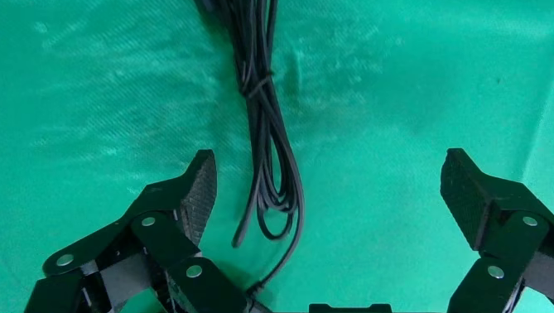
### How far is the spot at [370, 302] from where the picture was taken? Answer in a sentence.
From the viewpoint of this photo, the spot at [370, 302] is 8.5 inches away.

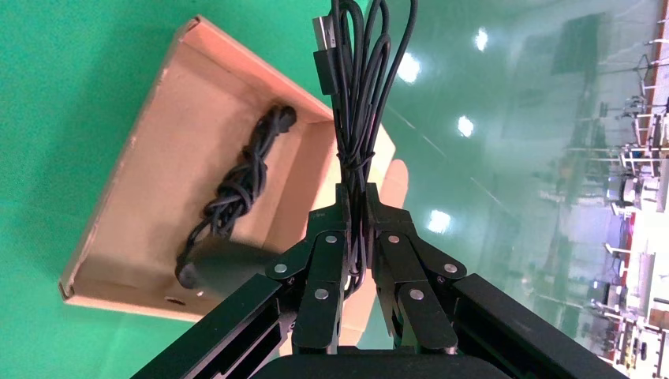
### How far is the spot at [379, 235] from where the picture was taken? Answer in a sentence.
From the viewpoint of this photo, the spot at [379, 235] is 4.6 inches away.

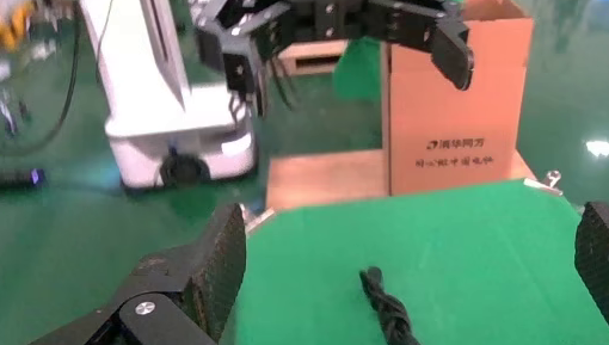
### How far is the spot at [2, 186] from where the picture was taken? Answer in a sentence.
From the viewpoint of this photo, the spot at [2, 186] is 100.5 inches away.

